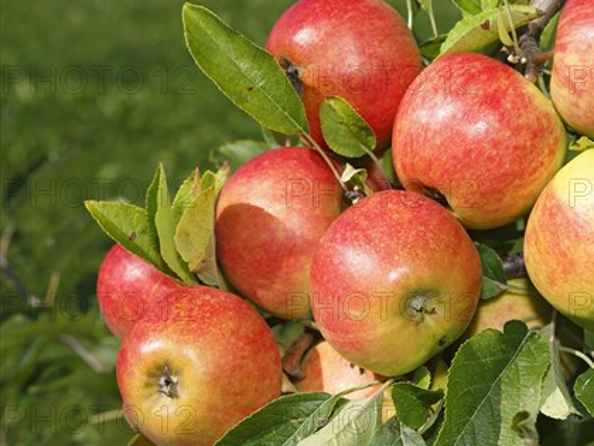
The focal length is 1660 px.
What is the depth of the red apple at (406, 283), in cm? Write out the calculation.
Endpoints: (395, 189), (395, 377)
True span ≈ 6.8 cm
Span in pixels = 377 - 189 = 188 px
Depth = focal length · true span / span in pixels = 1660 · 6.8 / 188 = 60.0 cm
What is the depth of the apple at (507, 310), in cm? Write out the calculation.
Endpoints: (467, 330), (550, 319)
True span ≈ 3.2 cm
Span in pixels = √((550 - 467)² + (330 - 319)²) = 84 px
Depth = focal length · true span / span in pixels = 1660 · 3.2 / 84 = 63.2 cm
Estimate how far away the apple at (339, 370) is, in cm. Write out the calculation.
Endpoints: (308, 353), (373, 395)
True span ≈ 2.9 cm
Span in pixels = √((373 - 308)² + (395 - 353)²) = 77 px
Depth = focal length · true span / span in pixels = 1660 · 2.9 / 77 = 62.5 cm
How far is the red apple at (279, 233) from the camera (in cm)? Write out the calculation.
Endpoints: (284, 146), (284, 319)
True span ≈ 6.7 cm
Span in pixels = 319 - 146 = 173 px
Depth = focal length · true span / span in pixels = 1660 · 6.7 / 173 = 64.3 cm
